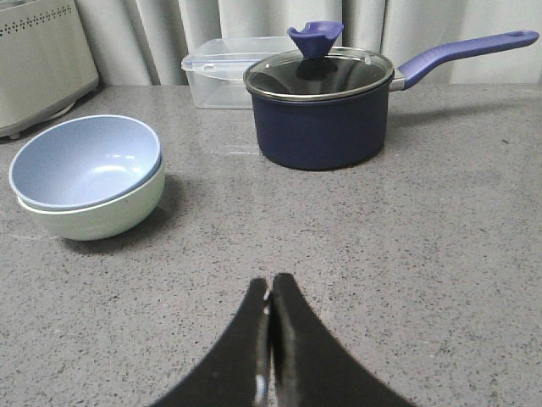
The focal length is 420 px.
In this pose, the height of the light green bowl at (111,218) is 5.3 centimeters.
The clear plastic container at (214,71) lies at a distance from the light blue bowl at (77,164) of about 25.3 centimeters.
